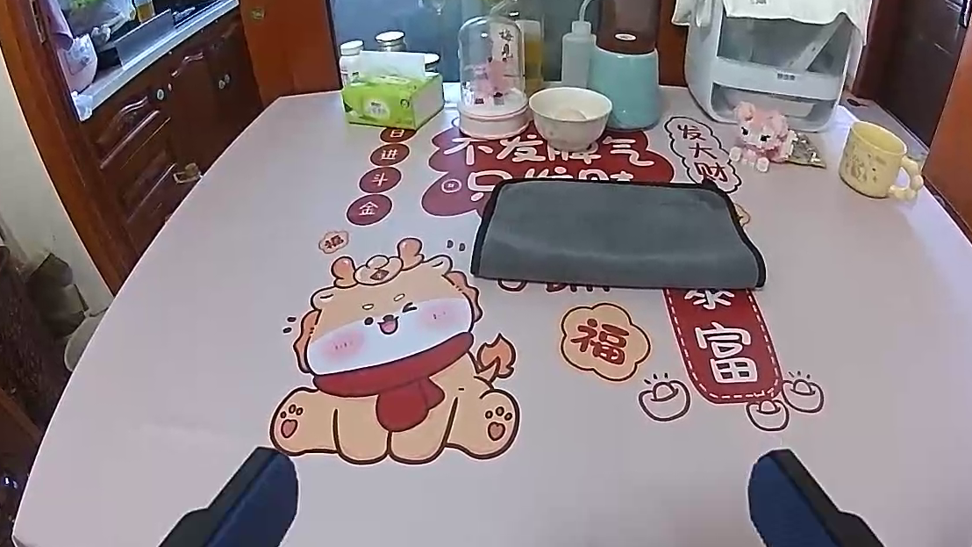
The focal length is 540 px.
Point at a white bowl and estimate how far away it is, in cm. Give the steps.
Pixel: (570, 117)
Opposite edges: (532, 119), (608, 119)
Size in pixels = 608 - 532 = 76 px
Physical size ≈ 10.1 cm
Depth = focal length · physical size / size in pixels = 540 · 10.1 / 76 = 71.8 cm
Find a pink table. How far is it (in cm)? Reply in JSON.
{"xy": [168, 339], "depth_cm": 48.6}
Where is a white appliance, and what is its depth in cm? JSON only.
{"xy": [771, 57], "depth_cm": 71.5}
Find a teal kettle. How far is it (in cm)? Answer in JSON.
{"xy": [627, 80], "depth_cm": 71.3}
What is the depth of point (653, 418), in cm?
42.2
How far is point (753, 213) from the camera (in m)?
0.624
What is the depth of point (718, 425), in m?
0.414
